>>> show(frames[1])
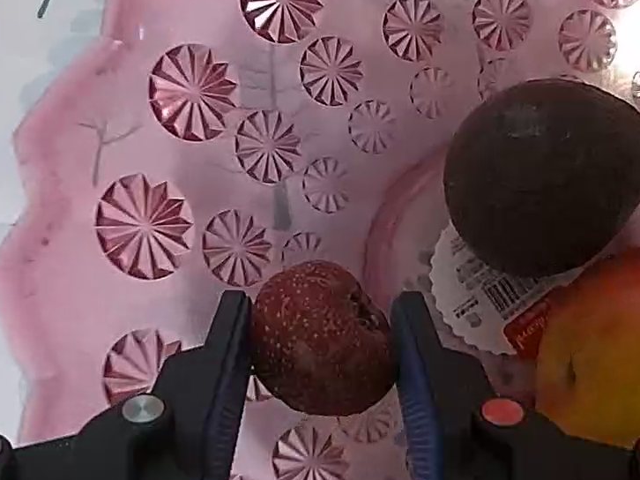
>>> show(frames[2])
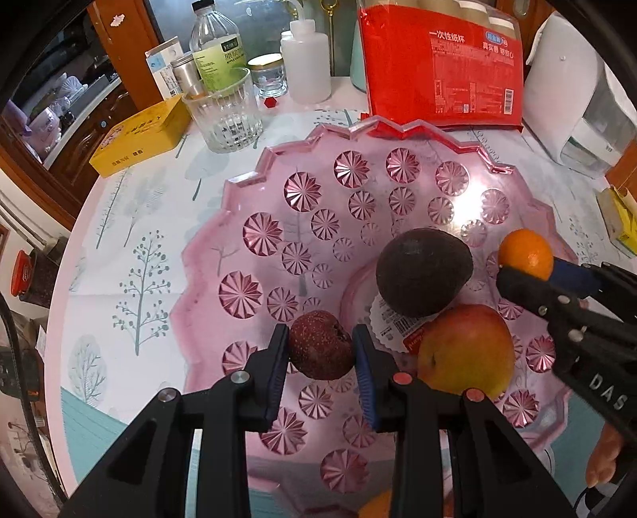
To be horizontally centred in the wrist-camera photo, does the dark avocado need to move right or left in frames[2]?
left
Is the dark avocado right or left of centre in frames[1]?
right
